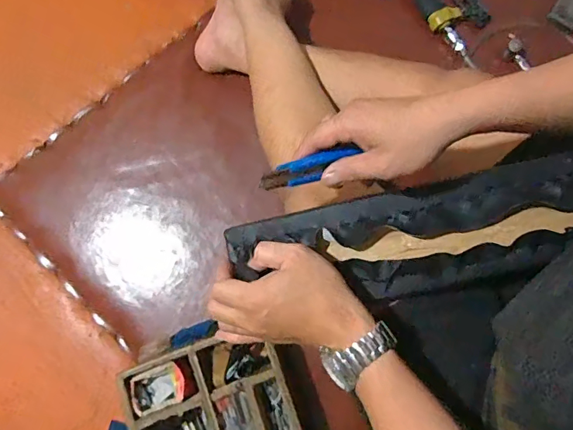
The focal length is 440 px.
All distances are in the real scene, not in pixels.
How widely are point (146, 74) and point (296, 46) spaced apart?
0.974 ft

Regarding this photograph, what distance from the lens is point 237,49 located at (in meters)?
0.718

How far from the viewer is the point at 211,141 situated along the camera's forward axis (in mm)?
773

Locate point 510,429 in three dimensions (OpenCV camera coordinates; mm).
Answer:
(189, 180, 376)

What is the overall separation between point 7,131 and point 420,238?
29.16 inches

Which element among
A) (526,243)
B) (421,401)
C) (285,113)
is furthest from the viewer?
(285,113)

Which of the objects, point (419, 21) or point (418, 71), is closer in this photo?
point (418, 71)

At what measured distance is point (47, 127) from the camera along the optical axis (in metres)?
0.783

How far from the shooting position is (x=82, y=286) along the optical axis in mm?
751

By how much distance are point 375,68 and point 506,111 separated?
0.298 m

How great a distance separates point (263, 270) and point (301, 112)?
243 mm

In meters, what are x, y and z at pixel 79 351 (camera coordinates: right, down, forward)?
(-0.328, 0.215, 0.732)

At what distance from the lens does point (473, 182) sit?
44.7 cm

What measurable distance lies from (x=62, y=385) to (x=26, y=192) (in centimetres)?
32.4

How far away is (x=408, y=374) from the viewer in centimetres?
37.6

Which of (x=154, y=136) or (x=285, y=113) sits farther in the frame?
(x=154, y=136)

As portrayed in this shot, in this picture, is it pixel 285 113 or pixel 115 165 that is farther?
pixel 115 165

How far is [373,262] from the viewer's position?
44.5 centimetres

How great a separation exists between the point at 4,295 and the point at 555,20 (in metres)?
1.066

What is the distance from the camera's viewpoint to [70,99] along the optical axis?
0.781m

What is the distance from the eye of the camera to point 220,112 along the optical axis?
0.768 metres

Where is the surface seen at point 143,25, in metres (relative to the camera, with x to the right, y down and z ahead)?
(-0.261, -0.348, 0.809)

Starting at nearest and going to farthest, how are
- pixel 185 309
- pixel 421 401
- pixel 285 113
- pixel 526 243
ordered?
1. pixel 421 401
2. pixel 526 243
3. pixel 285 113
4. pixel 185 309
